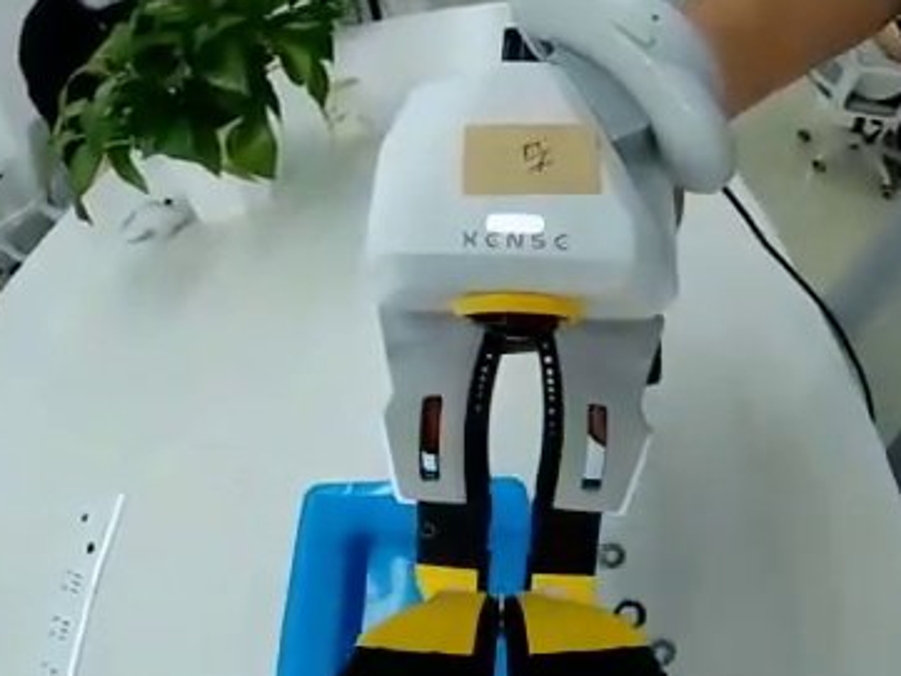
(1) need distance the tan label at pixel (512, 160) to the blue container at pixel (355, 542)
Solution: 10.4 inches
(2) longest dimension the tan label at pixel (512, 160)
Solution: 1.0 inches
(3) Which of the tan label at pixel (512, 160) or the blue container at pixel (355, 542) is the shorter distance from the camera?
Solution: the tan label
